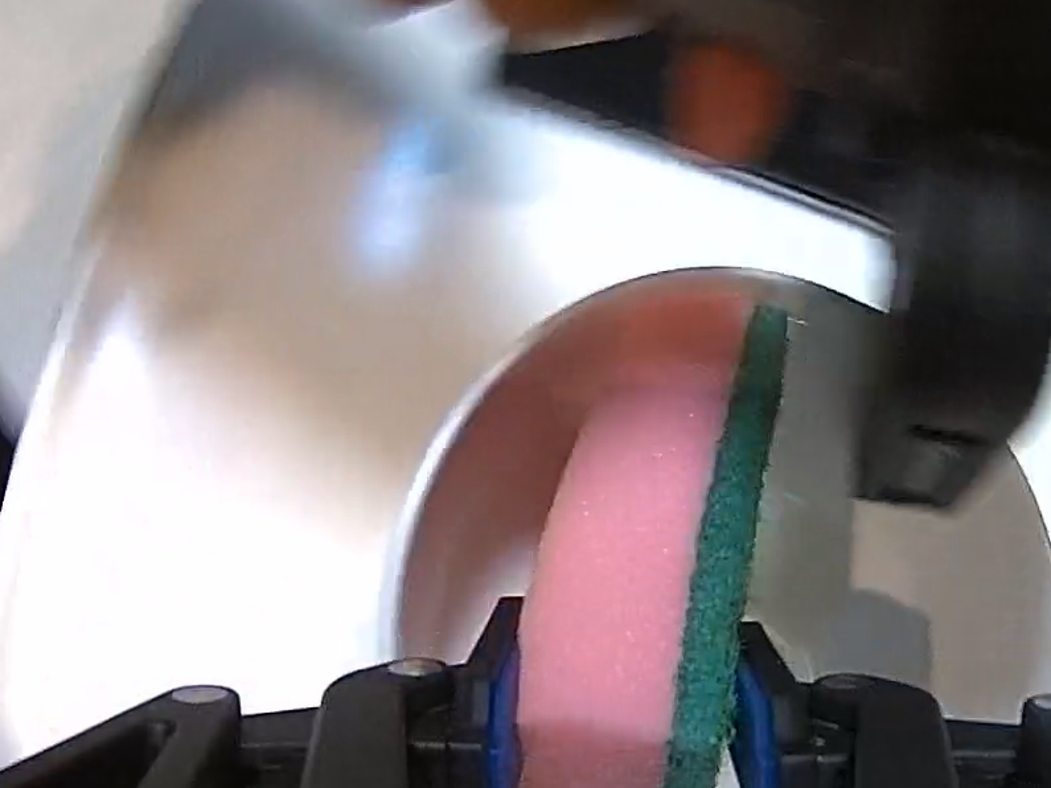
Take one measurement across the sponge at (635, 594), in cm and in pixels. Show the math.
Actual size: about 2.7 cm
Edges: (533, 579), (741, 610)
Size in the image = sqrt((741 - 533)^2 + (610 - 579)^2) = 210 px
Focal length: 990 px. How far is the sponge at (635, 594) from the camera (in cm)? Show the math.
Distance from the camera = focal length * actual size / size in the image = 990 * 2.7 / 210 = 12.7 cm
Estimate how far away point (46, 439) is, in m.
0.239
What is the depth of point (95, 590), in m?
0.234
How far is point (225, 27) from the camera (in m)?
0.281
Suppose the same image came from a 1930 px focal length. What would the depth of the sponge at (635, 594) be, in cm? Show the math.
Distance from the camera = focal length * actual size / size in the image = 1930 * 2.7 / 210 = 24.8 cm
